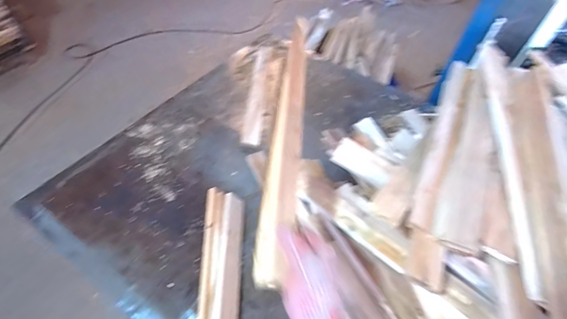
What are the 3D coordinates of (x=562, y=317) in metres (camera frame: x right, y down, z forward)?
(0.357, 0.202, 0.419)

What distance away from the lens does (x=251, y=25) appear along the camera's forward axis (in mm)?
2759

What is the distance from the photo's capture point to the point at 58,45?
220.4 cm

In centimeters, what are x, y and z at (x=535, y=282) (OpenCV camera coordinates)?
(34.5, 16.8, 44.9)

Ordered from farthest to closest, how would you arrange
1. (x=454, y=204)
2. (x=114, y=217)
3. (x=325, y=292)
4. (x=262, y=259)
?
1. (x=114, y=217)
2. (x=454, y=204)
3. (x=262, y=259)
4. (x=325, y=292)

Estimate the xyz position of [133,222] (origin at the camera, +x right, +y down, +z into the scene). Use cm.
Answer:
(-34.6, 14.6, 75.6)

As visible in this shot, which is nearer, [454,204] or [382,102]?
[454,204]

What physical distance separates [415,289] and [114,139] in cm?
82.9

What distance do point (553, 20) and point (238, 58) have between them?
909 millimetres

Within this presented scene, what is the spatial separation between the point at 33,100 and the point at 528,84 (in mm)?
2315

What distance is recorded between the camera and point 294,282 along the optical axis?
1.228ft

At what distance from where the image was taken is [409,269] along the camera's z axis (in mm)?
453

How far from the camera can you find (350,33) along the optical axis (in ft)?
5.055

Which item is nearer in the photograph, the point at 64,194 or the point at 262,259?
the point at 262,259

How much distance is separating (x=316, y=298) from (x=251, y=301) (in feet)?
1.142

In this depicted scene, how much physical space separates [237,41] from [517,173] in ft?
7.231

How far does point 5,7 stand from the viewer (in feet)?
6.204

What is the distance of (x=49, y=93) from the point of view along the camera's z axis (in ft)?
6.435

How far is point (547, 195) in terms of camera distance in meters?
0.498

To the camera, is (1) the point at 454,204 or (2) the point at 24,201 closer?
(1) the point at 454,204

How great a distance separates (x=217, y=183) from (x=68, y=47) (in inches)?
83.79

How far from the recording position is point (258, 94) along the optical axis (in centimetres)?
104.9

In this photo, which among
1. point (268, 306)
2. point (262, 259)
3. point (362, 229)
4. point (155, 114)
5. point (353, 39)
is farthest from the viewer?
point (353, 39)
